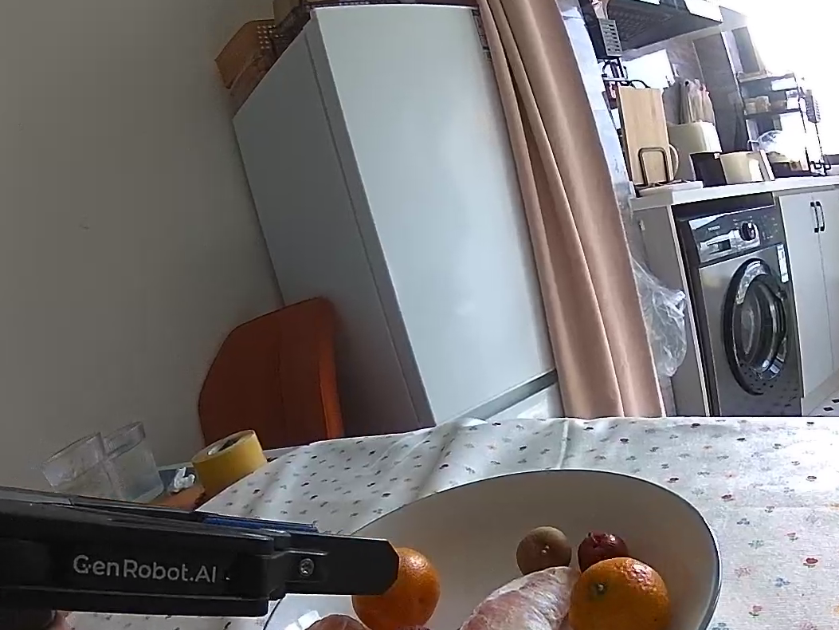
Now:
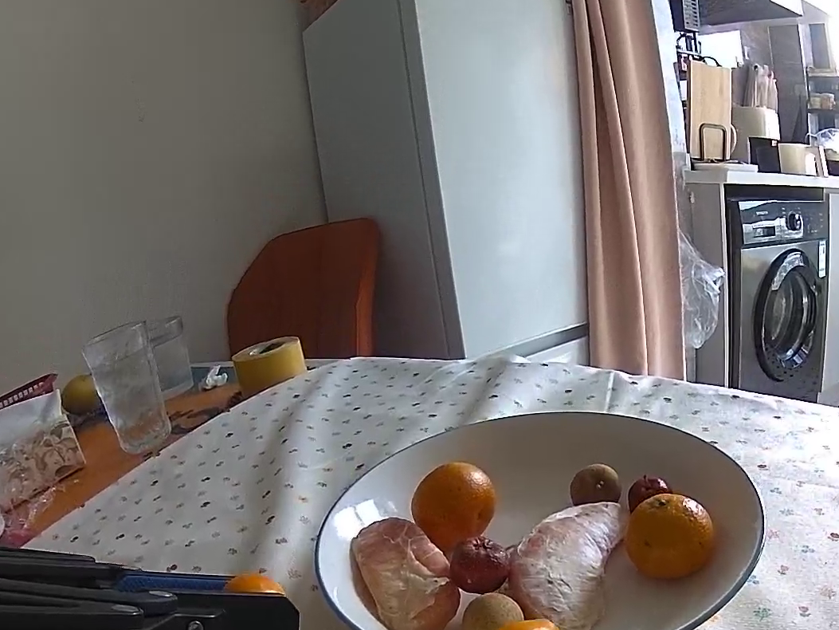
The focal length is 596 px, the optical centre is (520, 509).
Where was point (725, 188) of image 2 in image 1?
[673, 210]
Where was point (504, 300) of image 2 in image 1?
[466, 360]
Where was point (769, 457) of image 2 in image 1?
[734, 485]
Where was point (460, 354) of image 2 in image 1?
[428, 421]
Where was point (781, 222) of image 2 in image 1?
[735, 234]
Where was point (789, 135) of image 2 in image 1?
[730, 145]
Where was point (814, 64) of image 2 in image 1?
[743, 69]
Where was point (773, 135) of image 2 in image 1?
[714, 147]
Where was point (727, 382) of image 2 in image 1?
[707, 404]
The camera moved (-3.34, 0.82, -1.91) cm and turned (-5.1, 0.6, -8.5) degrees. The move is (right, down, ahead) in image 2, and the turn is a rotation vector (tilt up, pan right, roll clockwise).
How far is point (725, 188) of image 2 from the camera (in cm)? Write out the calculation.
Same point in image 1: (673, 210)
Lens distortion: too large to triangulate
Estimated depth ≈ 135.5 cm
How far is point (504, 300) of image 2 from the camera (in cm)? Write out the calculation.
Same point in image 1: (466, 360)
Lens distortion: too large to triangulate
Estimated depth ≈ 110.8 cm
